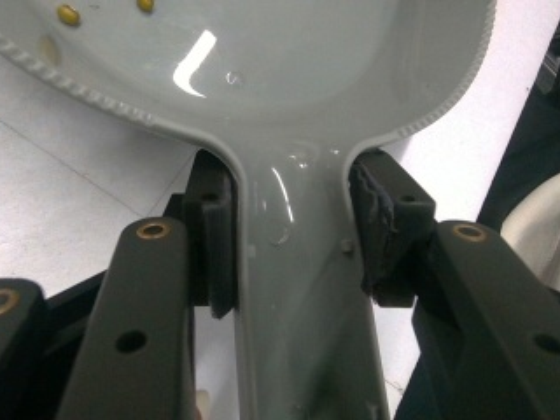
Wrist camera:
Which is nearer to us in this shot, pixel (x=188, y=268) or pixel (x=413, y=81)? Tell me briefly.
Between pixel (x=188, y=268) and pixel (x=413, y=81), the one closer to the camera is pixel (x=188, y=268).
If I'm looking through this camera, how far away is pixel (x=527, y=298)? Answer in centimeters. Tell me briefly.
In camera coordinates, pixel (x=527, y=298) has a depth of 6.2 centimeters.
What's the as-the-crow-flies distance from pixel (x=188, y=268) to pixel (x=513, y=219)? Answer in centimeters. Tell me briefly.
A string stretched from pixel (x=188, y=268) to pixel (x=513, y=219) would measure 28.8 centimeters.
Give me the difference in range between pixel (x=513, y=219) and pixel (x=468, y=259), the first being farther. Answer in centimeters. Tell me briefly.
Depth-wise, pixel (x=513, y=219) exceeds pixel (x=468, y=259) by 21.4 centimeters.
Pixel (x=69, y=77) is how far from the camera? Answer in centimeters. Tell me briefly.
The camera is separated from pixel (x=69, y=77) by 7.4 centimeters.
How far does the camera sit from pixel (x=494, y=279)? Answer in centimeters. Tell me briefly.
Pixel (x=494, y=279) lies at roughly 6.6 centimeters from the camera.
